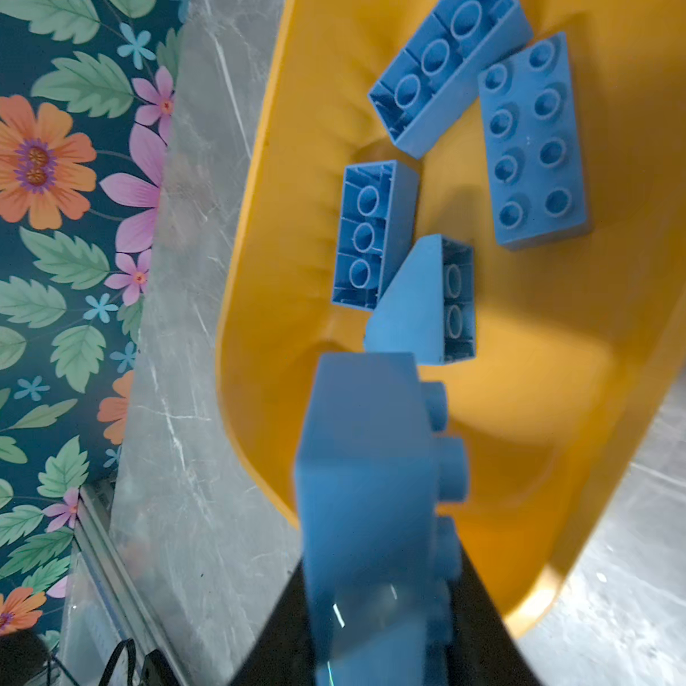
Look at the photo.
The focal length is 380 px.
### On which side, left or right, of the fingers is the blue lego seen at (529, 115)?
From what I can see, right.

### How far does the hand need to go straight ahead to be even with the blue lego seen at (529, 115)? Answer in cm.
About 9.5 centimetres.

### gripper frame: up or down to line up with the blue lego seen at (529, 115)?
Shift up.

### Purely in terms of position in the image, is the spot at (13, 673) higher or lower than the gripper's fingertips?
The spot at (13, 673) is lower in the image.

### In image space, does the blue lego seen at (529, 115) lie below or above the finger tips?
In the image, the blue lego seen at (529, 115) is above the finger tips.

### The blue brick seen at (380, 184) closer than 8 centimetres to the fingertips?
no

